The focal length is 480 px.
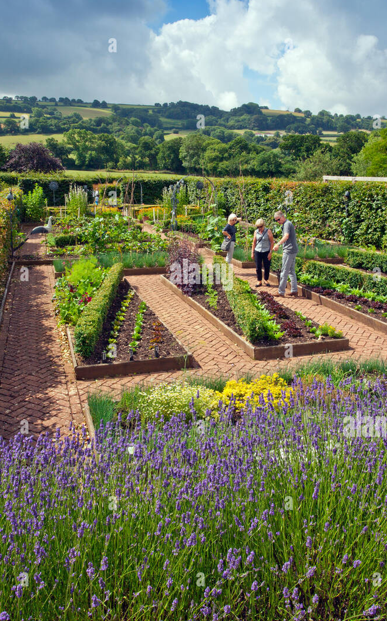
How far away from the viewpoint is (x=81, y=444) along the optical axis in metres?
3.49

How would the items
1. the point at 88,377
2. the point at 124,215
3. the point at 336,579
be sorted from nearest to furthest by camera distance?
the point at 336,579 < the point at 88,377 < the point at 124,215

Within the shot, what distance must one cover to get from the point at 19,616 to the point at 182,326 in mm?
6758

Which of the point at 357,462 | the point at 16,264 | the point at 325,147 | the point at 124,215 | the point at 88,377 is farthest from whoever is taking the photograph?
the point at 325,147

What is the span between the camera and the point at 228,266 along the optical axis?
1126cm

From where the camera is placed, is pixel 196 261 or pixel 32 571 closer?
pixel 32 571

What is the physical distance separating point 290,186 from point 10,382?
611 inches

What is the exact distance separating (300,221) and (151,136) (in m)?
55.1

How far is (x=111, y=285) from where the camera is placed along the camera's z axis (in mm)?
9717

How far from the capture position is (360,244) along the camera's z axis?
1593cm

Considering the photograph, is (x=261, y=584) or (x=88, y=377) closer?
(x=261, y=584)

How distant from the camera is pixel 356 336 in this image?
842 cm

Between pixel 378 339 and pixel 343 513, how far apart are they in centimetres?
597

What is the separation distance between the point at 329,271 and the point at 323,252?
2049 millimetres

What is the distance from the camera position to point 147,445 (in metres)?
3.51

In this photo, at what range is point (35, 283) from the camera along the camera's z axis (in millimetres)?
12278

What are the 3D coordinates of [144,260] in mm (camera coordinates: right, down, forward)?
(-1356, -1373, 13119)

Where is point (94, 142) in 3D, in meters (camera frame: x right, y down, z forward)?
(-10.41, -17.62, 49.88)

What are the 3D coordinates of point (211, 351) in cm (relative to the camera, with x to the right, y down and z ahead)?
(30, 66, 770)

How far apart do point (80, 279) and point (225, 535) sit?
7.88 m

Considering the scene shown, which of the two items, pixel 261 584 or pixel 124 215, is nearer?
pixel 261 584

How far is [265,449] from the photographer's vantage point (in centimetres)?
326

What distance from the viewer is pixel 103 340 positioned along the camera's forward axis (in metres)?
7.84
